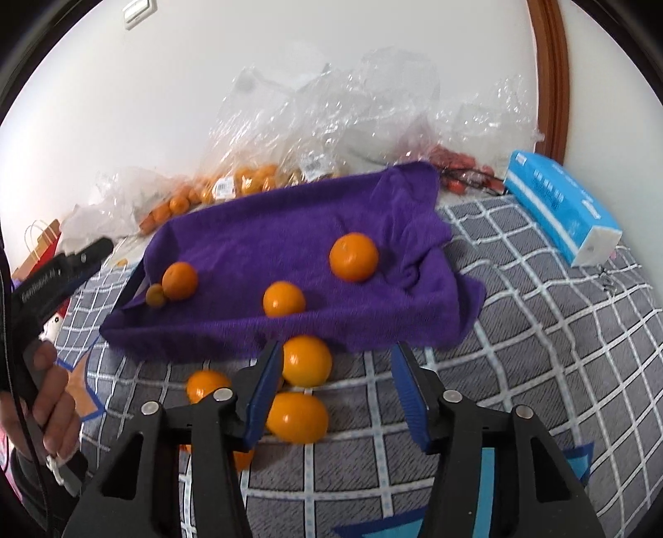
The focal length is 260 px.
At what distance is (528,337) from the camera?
14.1cm

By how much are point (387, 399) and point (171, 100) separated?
1.940ft

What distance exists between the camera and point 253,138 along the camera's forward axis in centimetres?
35.4

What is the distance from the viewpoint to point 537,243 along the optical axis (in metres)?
0.197

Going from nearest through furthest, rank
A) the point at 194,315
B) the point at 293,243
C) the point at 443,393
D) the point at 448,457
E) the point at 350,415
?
the point at 448,457 < the point at 443,393 < the point at 350,415 < the point at 194,315 < the point at 293,243

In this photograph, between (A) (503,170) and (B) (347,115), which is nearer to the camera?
(B) (347,115)

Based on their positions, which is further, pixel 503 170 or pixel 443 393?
pixel 503 170

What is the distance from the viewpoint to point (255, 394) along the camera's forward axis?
0.075 m

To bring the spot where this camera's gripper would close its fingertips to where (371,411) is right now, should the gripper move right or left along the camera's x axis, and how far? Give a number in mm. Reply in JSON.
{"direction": "right", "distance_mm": 20}

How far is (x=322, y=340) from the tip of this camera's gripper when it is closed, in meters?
0.034

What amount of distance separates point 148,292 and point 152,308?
17mm

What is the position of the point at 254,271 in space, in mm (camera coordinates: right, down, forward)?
(-82, -11, 247)

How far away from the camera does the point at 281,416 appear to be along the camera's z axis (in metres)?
0.125

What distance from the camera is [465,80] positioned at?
1.027 feet

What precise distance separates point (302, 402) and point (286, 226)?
21.6 centimetres

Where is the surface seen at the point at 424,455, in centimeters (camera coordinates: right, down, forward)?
(5.0, 10.0, 11.6)

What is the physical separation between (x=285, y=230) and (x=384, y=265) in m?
0.129

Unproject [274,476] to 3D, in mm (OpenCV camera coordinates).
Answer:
(-37, 117, 117)

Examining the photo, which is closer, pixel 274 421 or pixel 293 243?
pixel 274 421

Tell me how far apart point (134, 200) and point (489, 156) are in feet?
1.938

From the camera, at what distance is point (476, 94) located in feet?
1.054

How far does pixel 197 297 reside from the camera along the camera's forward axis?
9.20 inches

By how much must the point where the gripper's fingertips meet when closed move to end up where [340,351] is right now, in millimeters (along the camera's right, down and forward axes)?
(2, 12, 43)

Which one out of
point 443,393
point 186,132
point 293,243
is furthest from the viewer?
point 186,132

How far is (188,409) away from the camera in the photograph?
68 millimetres

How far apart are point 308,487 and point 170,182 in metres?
0.498

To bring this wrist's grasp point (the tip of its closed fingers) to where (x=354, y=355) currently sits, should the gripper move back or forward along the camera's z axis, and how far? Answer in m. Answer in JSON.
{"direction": "forward", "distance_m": 0.044}
